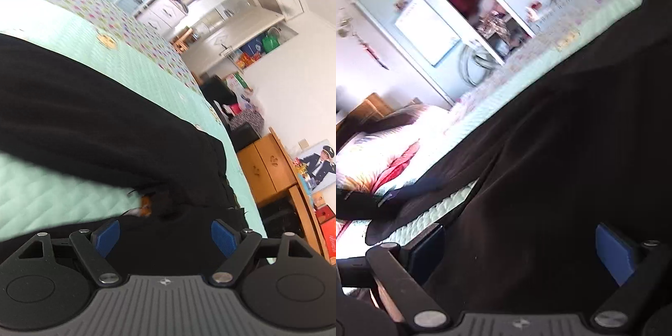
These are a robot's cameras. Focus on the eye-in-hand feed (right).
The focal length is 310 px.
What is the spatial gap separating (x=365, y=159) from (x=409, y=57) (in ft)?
5.462

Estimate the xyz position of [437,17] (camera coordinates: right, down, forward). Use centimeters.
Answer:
(-58.4, -127.7, 239.8)

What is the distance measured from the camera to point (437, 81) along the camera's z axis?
2.796 m

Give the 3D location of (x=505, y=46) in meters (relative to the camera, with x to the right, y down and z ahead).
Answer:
(0.005, -1.015, 2.460)

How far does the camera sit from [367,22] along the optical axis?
253.3cm

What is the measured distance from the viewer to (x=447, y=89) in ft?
9.273

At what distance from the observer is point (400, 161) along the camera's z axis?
5.039 feet

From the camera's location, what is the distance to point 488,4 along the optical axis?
2290 millimetres

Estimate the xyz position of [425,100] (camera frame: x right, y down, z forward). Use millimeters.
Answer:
(-712, -607, 2703)

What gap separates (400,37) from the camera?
259.0 cm

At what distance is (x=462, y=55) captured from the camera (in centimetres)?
257.2

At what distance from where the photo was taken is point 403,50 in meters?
2.664

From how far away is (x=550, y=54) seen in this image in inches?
26.63
